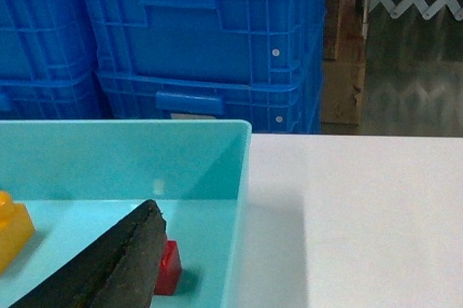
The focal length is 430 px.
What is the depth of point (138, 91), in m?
0.660
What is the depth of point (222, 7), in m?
0.571
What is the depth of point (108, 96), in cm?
68.1
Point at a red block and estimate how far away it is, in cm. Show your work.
Location: (169, 268)
Opposite edges: (165, 296), (176, 241)
Apparent size = √((176 - 165)² + (296 - 241)²) = 56 px
Real size ≈ 4.6 cm
Distance from the camera = focal length · real size / apparent size = 430 · 4.6 / 56 = 35.3 cm
